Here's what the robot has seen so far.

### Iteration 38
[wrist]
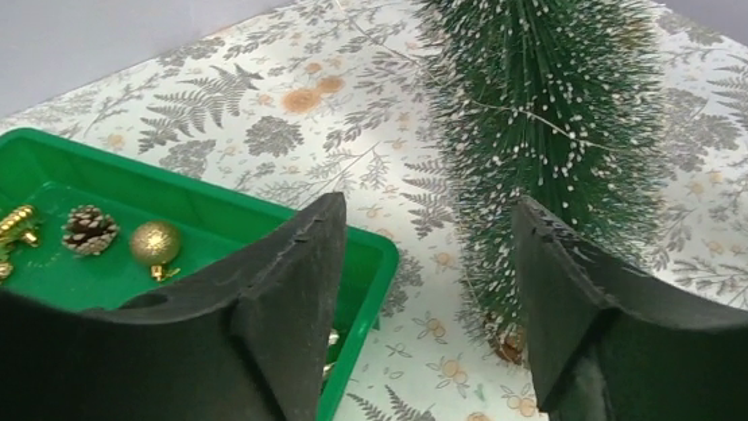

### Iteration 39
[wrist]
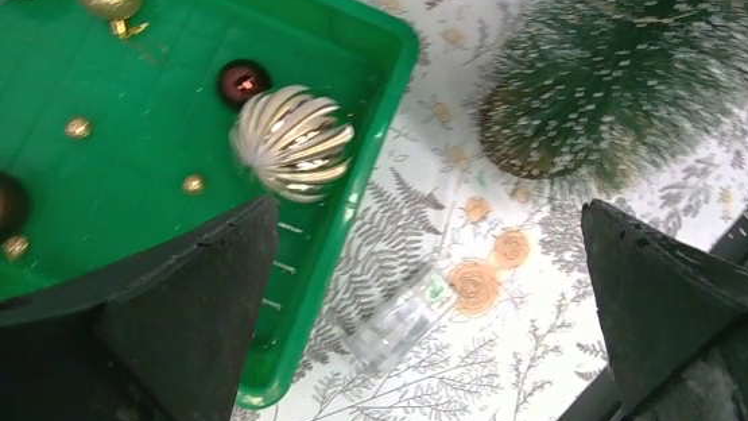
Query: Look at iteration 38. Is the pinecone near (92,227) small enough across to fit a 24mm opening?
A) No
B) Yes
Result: A) No
